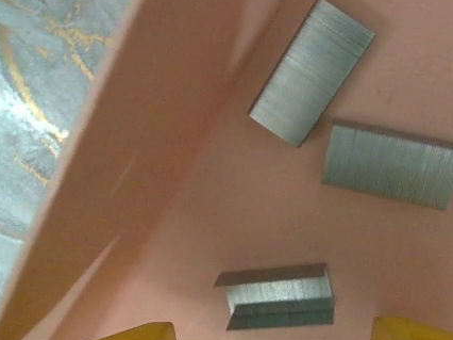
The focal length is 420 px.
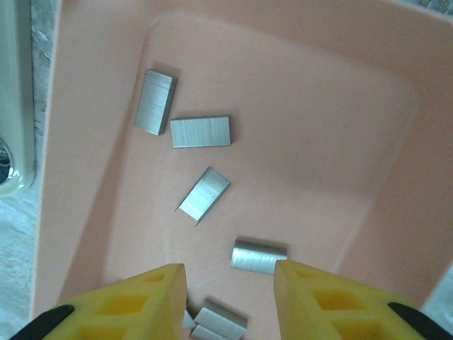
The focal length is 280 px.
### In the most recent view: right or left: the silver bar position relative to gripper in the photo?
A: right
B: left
B: left

